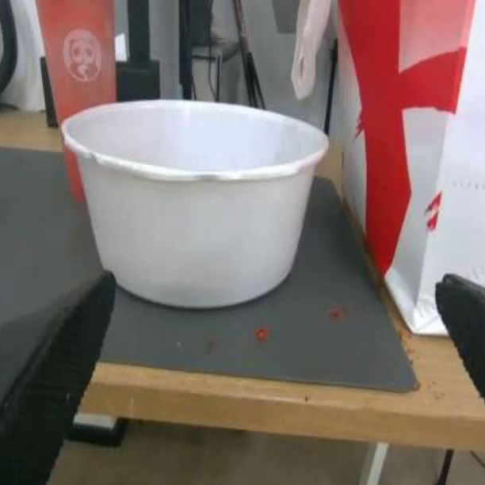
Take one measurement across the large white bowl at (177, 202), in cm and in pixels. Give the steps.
Real span: about 17.5 cm
Opposite edges: (85, 195), (304, 213)
Span in pixels = sqrt((304 - 85)^2 + (213 - 195)^2) = 220 px
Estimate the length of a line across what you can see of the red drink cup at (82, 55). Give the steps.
Real span: about 7.0 cm
Opposite edges: (46, 62), (113, 50)
Span in pixels = sqrt((113 - 46)^2 + (62 - 50)^2) = 68 px
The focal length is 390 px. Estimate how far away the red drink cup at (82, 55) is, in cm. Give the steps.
Distance = focal length * real span / span in pixels = 390 * 7.0 / 68 = 40.1 cm
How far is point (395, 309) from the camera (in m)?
0.332
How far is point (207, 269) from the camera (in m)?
0.290
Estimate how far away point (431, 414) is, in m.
0.241
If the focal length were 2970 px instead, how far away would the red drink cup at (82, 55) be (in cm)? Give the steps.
Distance = focal length * real span / span in pixels = 2970 * 7.0 / 68 = 305.7 cm
